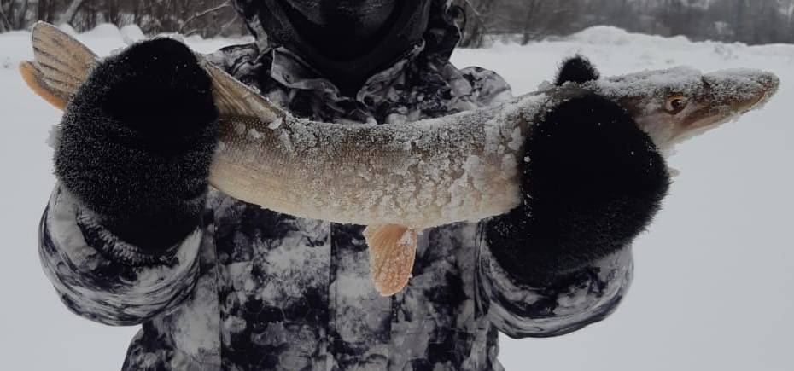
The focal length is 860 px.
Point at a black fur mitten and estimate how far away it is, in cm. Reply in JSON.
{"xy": [579, 189], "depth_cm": 66.6}
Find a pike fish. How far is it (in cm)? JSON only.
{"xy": [414, 150], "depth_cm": 70.7}
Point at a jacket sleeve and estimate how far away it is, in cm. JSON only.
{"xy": [110, 267], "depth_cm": 72.2}
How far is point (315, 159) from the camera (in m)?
0.706
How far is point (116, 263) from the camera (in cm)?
72.1
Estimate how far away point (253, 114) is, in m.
0.704
